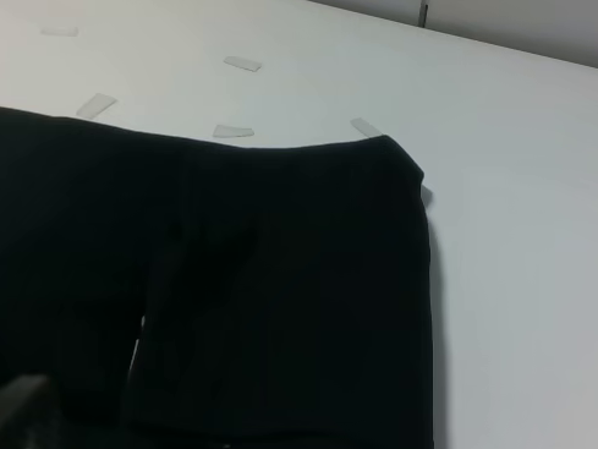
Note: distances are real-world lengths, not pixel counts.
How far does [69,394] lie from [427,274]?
0.706ft

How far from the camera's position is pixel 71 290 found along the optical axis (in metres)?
0.420

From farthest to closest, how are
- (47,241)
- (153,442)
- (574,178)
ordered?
(574,178) → (47,241) → (153,442)

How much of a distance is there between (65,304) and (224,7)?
0.365m

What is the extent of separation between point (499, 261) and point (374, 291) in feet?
0.366

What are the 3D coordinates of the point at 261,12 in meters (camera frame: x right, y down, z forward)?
(-0.034, -0.191, 0.681)

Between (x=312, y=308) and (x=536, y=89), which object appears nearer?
(x=312, y=308)

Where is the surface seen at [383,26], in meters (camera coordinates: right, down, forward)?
(0.076, -0.179, 0.677)

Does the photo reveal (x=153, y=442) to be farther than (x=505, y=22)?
No

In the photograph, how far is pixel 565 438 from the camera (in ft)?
1.335

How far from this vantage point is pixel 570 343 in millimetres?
450

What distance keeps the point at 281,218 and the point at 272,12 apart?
0.286 metres

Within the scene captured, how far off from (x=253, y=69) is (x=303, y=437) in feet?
1.147

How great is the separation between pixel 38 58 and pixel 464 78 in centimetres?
34.9

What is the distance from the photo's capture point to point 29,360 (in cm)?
39.0

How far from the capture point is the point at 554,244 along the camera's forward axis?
50.4 cm

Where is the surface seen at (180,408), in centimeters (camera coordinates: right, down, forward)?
(-5.8, 9.0, 36.6)

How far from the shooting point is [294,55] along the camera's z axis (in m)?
0.637

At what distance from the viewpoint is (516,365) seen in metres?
0.438

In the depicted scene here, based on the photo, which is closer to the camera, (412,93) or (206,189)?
(206,189)

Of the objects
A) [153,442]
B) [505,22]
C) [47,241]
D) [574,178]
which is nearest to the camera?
[153,442]

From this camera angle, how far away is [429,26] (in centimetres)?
69.2

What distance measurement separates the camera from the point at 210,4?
0.685 m
